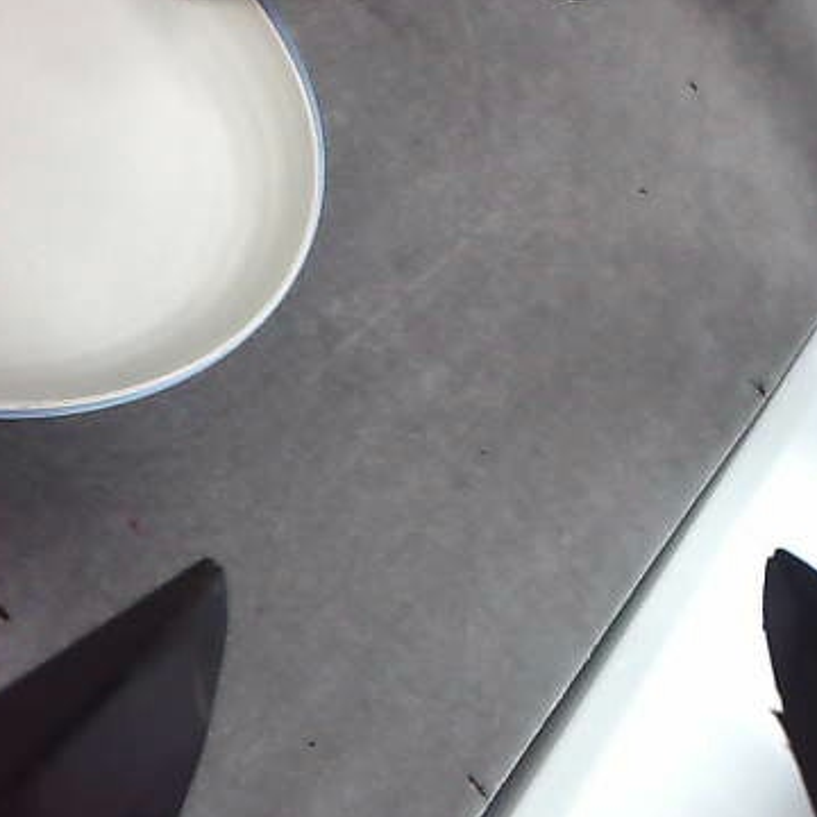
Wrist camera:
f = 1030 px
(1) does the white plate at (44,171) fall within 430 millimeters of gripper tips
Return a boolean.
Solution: True
